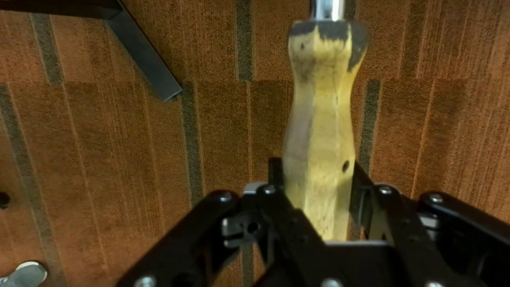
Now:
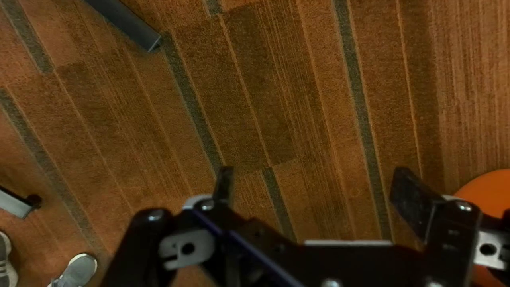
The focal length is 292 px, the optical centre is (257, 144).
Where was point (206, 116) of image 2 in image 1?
[203, 171]
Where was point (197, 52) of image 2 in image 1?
[213, 110]
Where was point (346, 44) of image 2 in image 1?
[364, 145]
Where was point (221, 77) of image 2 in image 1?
[230, 139]
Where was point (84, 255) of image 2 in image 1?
[36, 264]
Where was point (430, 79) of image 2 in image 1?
hidden
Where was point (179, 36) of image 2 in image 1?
[200, 89]
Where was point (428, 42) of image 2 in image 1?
[443, 168]
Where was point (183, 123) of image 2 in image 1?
[177, 170]
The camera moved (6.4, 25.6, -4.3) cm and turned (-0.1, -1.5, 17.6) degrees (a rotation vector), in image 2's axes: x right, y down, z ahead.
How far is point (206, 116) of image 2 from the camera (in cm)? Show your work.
Same point in image 1: (203, 171)
Lens distortion: small
Corrected for the turn = (203, 171) rotated by (0.1, 1.5, -17.6) degrees = (221, 184)
Shift in y = 184 - 116 = 68 px
Pixels from centre = 184 - 144 = 40 px
Depth = (focal length * move down - pixels from centre * move ahead) / shift = (292 * 25.6 - 40 * (-4.3)) / 68 = (7475.2 - (-172)) / 68 = 7647.2 / 68 = 112.5 cm
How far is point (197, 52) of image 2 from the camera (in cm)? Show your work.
Same point in image 1: (213, 110)
Lens distortion: small
Corrected for the turn = (213, 110) rotated by (0.1, 1.5, -17.6) degrees = (212, 123)
Shift in y = 123 - 52 = 71 px
Pixels from centre = 123 - 144 = -21 px
Depth = (focal length * move down - pixels from centre * move ahead) / shift = (292 * 25.6 - (-21) * (-4.3)) / 71 = (7475.2 - 90.3) / 71 = 7384.9 / 71 = 104.0 cm
